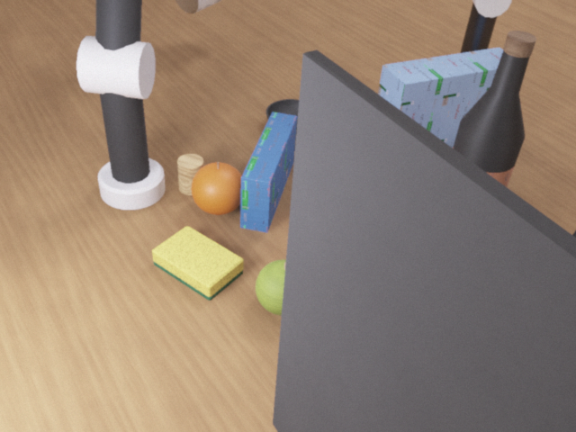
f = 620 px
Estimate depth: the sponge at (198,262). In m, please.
0.753

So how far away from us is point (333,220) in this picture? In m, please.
0.307

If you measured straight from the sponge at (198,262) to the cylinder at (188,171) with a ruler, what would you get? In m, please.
0.165

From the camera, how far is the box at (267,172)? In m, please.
0.801

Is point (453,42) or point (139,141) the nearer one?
point (139,141)

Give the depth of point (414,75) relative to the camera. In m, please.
0.893

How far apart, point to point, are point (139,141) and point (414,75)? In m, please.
0.401

